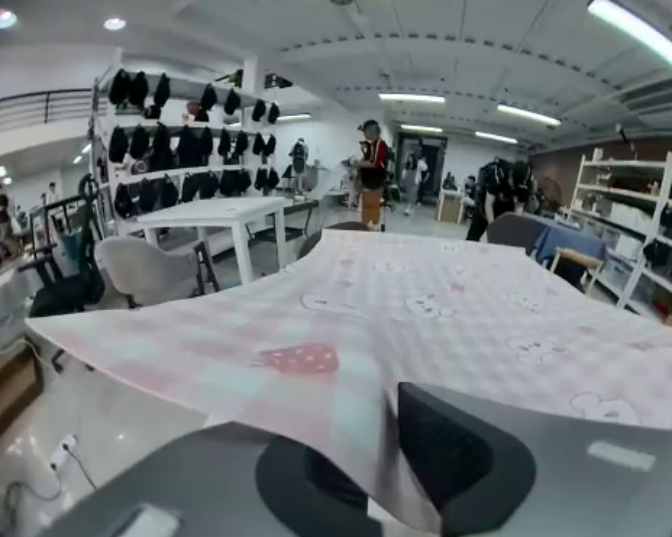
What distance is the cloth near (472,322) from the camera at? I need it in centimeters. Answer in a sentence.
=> The z-distance from the camera to the cloth near (472,322) is 30.9 centimeters.
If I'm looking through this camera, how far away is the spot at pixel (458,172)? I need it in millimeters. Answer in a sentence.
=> The spot at pixel (458,172) lies at roughly 5142 millimeters from the camera.
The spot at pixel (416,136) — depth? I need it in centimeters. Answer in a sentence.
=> Along the camera's viewing axis, the spot at pixel (416,136) is 535.2 centimeters out.
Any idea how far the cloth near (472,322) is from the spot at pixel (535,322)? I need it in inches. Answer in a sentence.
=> The direct distance between the cloth near (472,322) and the spot at pixel (535,322) works out to 5.3 inches.
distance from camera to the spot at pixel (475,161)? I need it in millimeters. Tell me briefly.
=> The depth of the spot at pixel (475,161) is 4912 millimeters.
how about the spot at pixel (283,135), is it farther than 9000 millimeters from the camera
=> no
